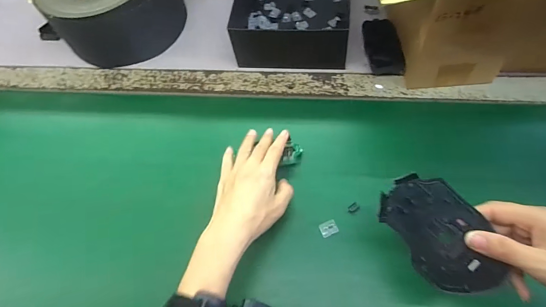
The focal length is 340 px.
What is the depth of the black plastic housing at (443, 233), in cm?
31.3
